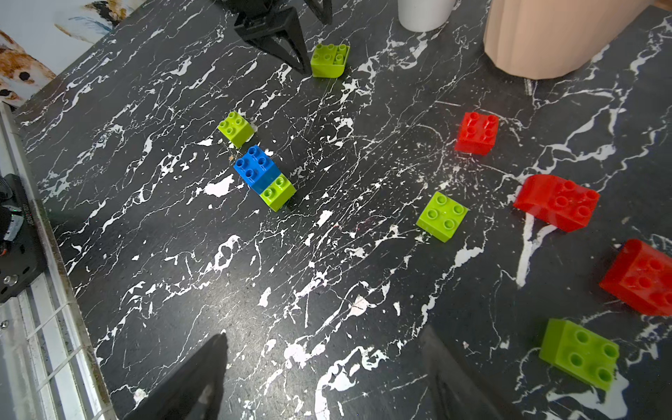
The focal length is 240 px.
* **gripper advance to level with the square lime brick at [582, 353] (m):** 0.048
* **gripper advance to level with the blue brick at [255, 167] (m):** 0.157
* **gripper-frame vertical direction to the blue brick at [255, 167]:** up
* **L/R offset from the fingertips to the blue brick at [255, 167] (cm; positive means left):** +7.0
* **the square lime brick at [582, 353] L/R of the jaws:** right
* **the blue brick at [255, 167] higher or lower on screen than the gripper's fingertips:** higher
